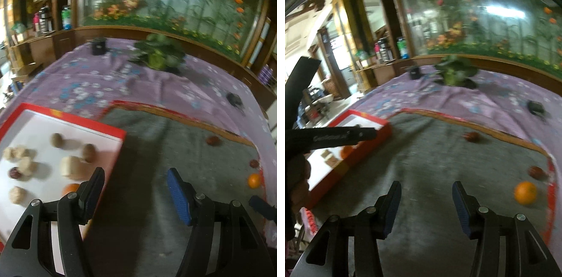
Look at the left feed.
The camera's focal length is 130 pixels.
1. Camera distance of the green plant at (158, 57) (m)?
Roughly 0.320m from the viewpoint.
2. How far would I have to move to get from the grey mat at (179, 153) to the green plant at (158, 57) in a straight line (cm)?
It's about 27.8cm.
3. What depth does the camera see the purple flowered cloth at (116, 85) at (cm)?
Estimated at 29.2cm.
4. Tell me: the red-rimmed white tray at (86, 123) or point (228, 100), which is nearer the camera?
Pretty sure it's the red-rimmed white tray at (86, 123).
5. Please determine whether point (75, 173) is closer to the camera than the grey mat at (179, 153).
Yes
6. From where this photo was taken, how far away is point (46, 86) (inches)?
Maybe 10.8in.
